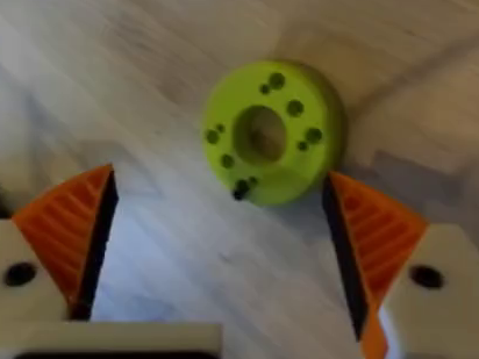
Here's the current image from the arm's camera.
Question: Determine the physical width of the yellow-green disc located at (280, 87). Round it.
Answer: approx. 9 centimeters

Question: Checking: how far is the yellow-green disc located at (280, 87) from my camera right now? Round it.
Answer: approx. 24 centimeters

